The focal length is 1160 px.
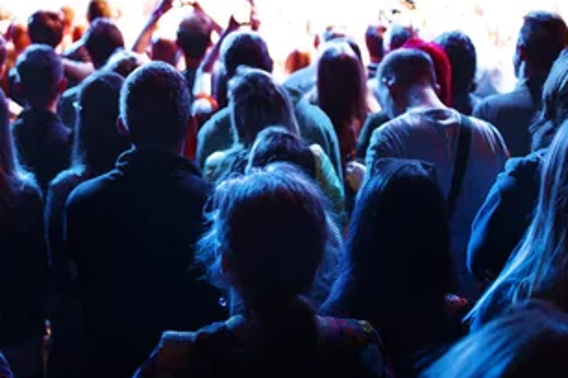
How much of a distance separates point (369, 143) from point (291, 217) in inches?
81.4

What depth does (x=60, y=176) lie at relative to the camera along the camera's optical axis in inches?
147

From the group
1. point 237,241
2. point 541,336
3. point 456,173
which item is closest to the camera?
point 541,336

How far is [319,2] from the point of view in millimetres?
16773

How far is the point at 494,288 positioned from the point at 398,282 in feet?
0.88

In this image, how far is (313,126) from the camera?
4.33 metres

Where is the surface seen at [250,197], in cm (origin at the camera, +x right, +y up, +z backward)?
(-6, -2, -224)

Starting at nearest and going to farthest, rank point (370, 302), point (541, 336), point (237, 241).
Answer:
point (541, 336) < point (237, 241) < point (370, 302)

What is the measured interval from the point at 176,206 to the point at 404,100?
1.26m

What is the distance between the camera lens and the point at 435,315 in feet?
8.94

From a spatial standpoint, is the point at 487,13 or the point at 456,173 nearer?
the point at 456,173

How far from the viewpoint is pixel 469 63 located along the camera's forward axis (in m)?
5.26

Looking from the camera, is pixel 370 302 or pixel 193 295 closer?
pixel 370 302

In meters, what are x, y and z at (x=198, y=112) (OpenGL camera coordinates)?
(-0.38, 0.34, -5.19)

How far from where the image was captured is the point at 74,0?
1757 cm

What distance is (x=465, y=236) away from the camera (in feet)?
13.3

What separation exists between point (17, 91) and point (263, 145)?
2375 mm

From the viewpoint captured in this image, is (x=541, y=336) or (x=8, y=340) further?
(x=8, y=340)

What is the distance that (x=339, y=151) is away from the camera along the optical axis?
4642 mm

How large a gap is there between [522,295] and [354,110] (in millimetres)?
2326

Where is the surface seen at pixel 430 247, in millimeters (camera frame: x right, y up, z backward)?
(339, -135, -2727)

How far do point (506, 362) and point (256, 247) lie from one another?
3.03 feet

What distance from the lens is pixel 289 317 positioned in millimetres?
2150
